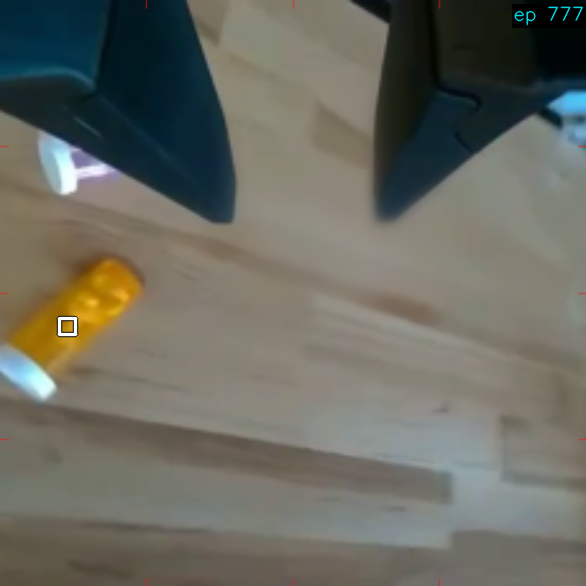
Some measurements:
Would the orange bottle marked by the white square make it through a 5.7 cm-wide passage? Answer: yes
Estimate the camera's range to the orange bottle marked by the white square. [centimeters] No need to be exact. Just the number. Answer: 23
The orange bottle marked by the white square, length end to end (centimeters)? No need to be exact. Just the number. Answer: 7
